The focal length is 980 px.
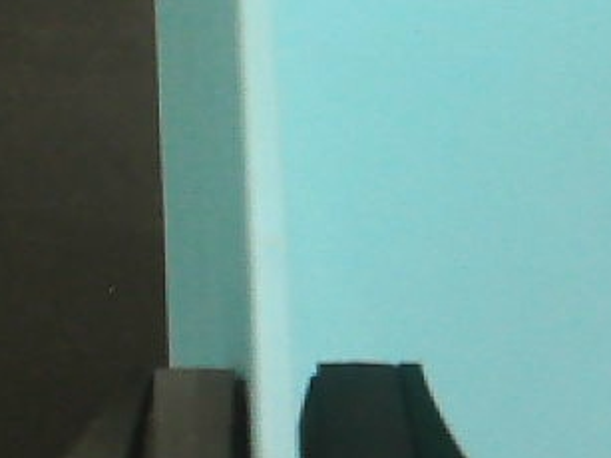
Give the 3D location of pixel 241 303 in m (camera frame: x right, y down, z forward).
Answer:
(-0.008, 0.009, 0.117)

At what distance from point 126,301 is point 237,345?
1.593 feet

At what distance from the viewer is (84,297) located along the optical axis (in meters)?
0.589

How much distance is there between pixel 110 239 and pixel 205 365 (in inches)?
19.03

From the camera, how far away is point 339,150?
0.233 metres

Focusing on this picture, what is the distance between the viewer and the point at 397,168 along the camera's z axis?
0.766 feet

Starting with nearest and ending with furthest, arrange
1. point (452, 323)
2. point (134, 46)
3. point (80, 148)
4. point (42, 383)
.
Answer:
point (452, 323)
point (42, 383)
point (80, 148)
point (134, 46)

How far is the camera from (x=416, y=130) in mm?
234

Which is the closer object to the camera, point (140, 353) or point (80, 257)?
point (140, 353)

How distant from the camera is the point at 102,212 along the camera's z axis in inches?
25.23

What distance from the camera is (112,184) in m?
0.660

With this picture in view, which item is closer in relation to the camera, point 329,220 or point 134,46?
point 329,220

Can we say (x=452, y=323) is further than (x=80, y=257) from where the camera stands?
No

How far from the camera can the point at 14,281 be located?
1.929 feet

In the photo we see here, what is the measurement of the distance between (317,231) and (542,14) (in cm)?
7.9

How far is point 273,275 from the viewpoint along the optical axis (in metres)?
0.109

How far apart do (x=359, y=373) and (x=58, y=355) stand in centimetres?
47.7

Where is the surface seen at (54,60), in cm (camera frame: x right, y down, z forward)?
(-19.0, -12.7, 73.6)

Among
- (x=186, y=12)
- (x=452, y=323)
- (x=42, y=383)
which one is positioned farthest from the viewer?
(x=42, y=383)

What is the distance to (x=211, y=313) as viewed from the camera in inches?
5.91

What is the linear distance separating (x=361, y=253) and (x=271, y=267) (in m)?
0.124

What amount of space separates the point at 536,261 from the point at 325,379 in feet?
0.460

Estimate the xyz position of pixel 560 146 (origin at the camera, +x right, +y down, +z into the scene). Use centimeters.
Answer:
(6.1, -2.0, 24.2)
